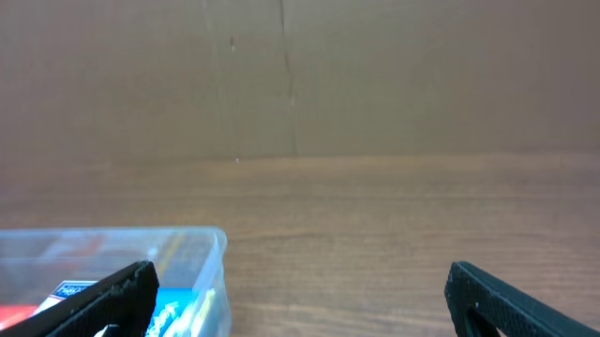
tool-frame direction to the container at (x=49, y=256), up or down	down
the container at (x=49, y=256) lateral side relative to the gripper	left
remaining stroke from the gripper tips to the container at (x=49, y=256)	16.9 cm
